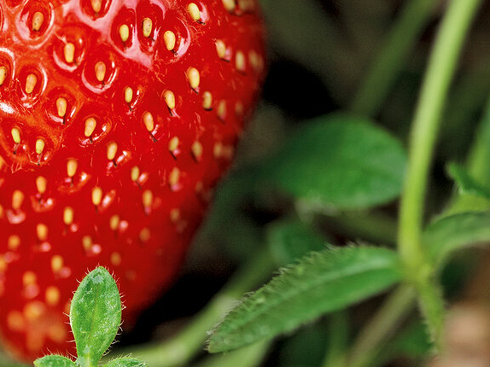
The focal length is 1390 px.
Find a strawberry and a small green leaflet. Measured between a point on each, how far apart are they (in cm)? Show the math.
Strawberry: at (69, 97), depth ≈ 11.2 cm
Small green leaflet: at (307, 293), depth ≈ 10.1 cm
Difference in the image plane ≈ 2.3 cm
Depth difference = 11.2 - 10.1 = 1.1 cm
Straight-line distance = √(difference in the image plane² + depth difference²) = √(2.3² + 1.1²) = 2.5 cm
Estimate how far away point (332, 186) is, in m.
0.119
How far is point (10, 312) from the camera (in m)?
0.123
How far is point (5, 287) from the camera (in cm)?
12.2
